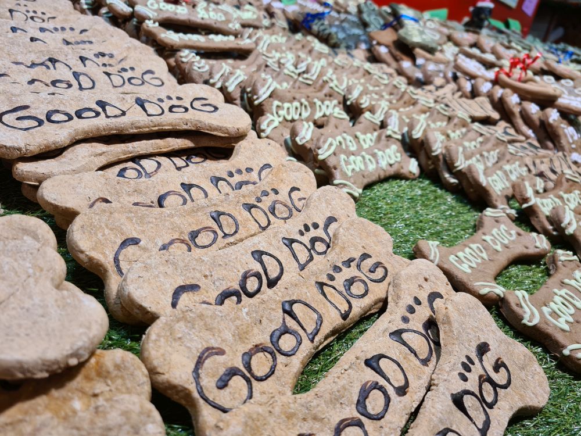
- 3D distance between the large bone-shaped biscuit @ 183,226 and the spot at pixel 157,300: 80 mm
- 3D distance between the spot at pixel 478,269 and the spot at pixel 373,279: 123 mm
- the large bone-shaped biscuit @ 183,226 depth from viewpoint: 559 mm
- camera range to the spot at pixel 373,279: 581 mm
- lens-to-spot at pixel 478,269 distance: 653 mm
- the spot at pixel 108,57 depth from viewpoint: 724 mm
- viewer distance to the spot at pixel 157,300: 496 mm
